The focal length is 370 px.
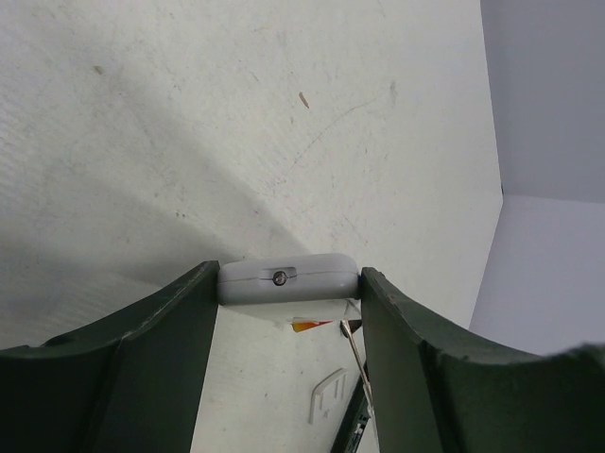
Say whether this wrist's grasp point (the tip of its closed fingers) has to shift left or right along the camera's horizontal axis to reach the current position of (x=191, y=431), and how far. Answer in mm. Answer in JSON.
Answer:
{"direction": "left", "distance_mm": 28}

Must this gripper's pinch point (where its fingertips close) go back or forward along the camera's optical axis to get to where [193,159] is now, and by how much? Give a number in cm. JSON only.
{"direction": "forward", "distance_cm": 2.3}

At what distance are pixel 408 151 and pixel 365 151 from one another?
92 mm

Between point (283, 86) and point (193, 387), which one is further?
point (283, 86)

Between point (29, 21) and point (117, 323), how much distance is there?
0.102 meters

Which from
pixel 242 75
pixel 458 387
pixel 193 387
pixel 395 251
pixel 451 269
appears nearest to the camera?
pixel 458 387

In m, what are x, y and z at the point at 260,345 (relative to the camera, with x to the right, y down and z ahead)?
(-0.025, 0.073, 0.234)

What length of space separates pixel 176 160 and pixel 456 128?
0.427 meters

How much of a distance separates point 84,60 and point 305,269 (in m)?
0.108

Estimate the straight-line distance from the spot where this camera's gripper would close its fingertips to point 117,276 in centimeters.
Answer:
7.0

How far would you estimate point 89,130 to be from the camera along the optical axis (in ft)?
0.441

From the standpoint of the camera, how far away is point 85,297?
143mm

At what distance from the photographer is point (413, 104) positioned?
36.4 centimetres

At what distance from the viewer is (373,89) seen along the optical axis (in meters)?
0.296

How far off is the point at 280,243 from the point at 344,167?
0.085m

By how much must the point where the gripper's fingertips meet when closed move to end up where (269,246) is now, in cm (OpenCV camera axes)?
(-1.4, -0.7, 7.7)

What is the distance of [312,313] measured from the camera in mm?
163

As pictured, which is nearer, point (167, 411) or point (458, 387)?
point (458, 387)

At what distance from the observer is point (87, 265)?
0.142 m

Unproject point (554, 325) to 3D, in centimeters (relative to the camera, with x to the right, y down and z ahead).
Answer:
(50.5, 18.8, 73.0)

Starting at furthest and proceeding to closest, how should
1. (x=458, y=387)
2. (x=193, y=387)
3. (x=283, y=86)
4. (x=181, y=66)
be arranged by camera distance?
(x=283, y=86), (x=181, y=66), (x=193, y=387), (x=458, y=387)

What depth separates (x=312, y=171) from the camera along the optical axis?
24.8cm

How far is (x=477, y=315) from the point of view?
80.4cm

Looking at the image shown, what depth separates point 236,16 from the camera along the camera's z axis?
0.179 m

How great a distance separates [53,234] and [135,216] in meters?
0.031

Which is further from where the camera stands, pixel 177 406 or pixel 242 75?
pixel 242 75

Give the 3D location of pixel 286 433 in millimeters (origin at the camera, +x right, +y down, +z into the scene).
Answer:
(-10, 152, 275)
